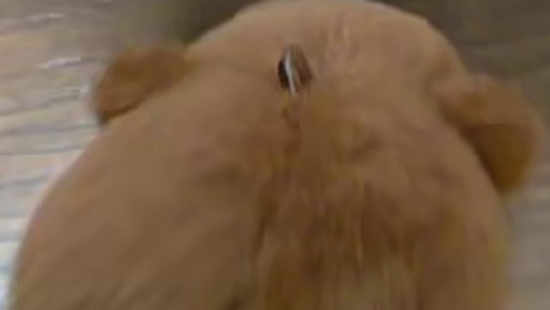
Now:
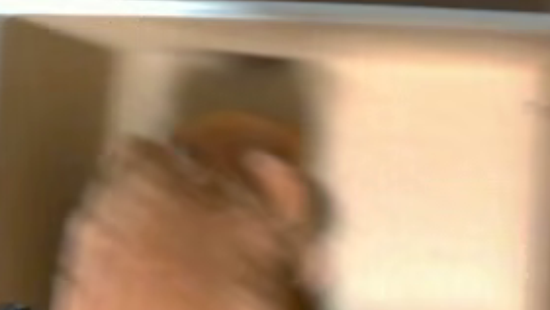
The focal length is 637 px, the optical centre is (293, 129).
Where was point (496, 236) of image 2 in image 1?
out of view
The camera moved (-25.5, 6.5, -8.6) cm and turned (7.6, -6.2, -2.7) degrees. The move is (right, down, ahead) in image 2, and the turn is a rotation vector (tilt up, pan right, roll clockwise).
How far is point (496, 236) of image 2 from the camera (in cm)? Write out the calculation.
Match in image 1: out of view, so can't triangulate
Depth ~ 25.7 cm
